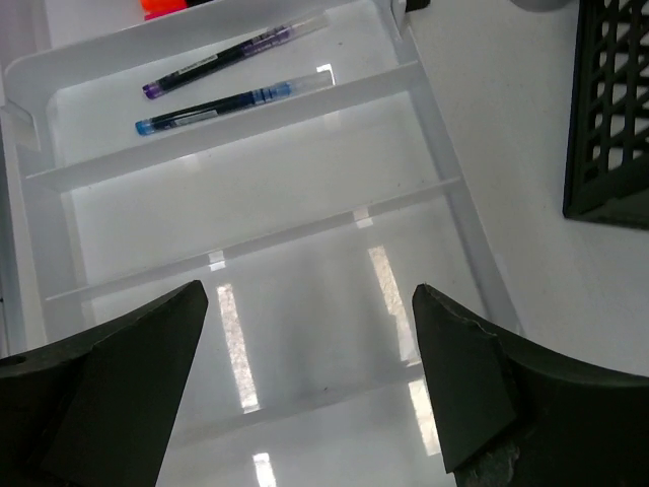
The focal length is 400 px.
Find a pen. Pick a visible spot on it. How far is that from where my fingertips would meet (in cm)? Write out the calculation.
Where the fingertips would meet: at (307, 293), depth ≈ 14.9 cm
Pen: at (210, 107), depth ≈ 28.1 cm
Ahead = object depth − fingertip depth = 28.1 − 14.9 = 13.2 cm
Right of the fingertips ≈ -7.5 cm
Down from the fingertips ≈ -11.8 cm
Straight-line distance = √(ahead² + right² + down²) = √(13.2² + (-7.5)² + (-11.8)²) = 19.2 cm
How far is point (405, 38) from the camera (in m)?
0.271
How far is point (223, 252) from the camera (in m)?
0.265
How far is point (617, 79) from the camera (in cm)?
23.7
